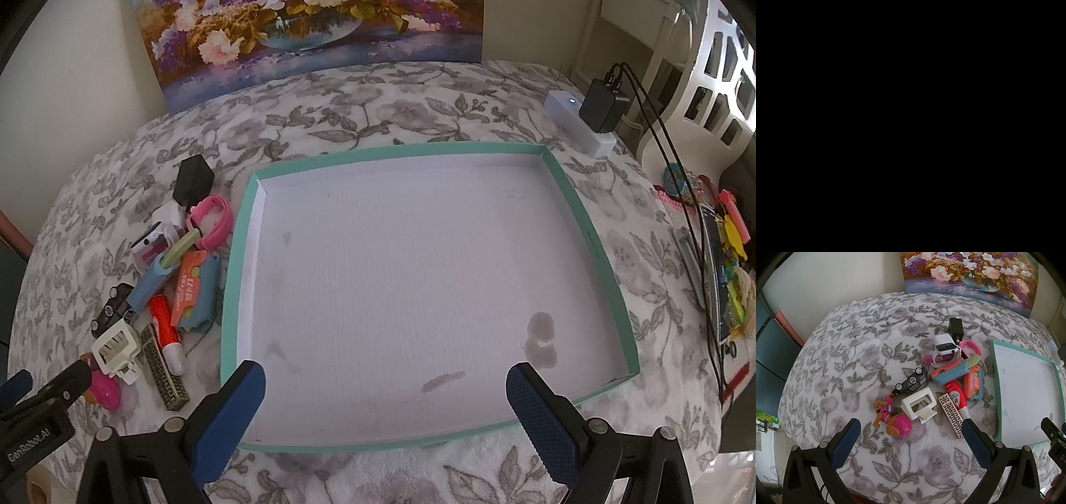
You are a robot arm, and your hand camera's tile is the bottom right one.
- depth reading for point (989, 334): 26 centimetres
- depth reading for the flowered blanket at (843, 360): 30 centimetres
- depth reading for point (851, 378): 26 centimetres
- depth reading for point (912, 391): 21 centimetres
- depth reading for point (844, 440): 7 centimetres
- depth reading for point (817, 364): 32 centimetres
- point (963, 426) range from camera: 11 centimetres
